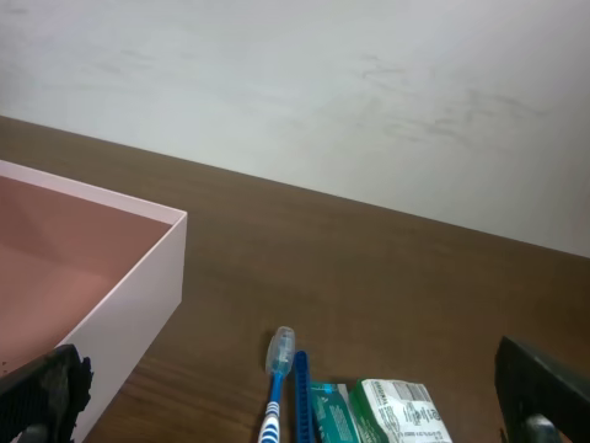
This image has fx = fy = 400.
Prompt: Estimate the camera's range to the spot at x=124, y=144.
A) 65.2 centimetres
B) 147.9 centimetres
C) 98.2 centimetres
D) 43.3 centimetres
Response: A

Prompt: Distance of the spot at x=568, y=412 from the lens?
A) 7.2 centimetres
B) 10.9 centimetres
Response: A

Prompt: From where this photo was taken, how far away is the spot at x=33, y=320?
A) 30.4 centimetres
B) 10.6 centimetres
C) 17.9 centimetres
Response: A

Prompt: I need to know: is the spot at x=380, y=96 over 100 centimetres from the camera?
A) No
B) Yes
Response: A

Prompt: From this vantage point, how far off is the spot at x=523, y=219?
A) 236.5 centimetres
B) 120.0 centimetres
C) 60.9 centimetres
Response: C

Prompt: Quick sanity check: the spot at x=330, y=227 more than 30 centimetres out from the camera?
A) No
B) Yes
Response: B

Prompt: From the spot at x=124, y=144, how far is the spot at x=330, y=227?
A) 20.0 centimetres
B) 37.4 centimetres
C) 10.7 centimetres
D) 70.2 centimetres
Response: B

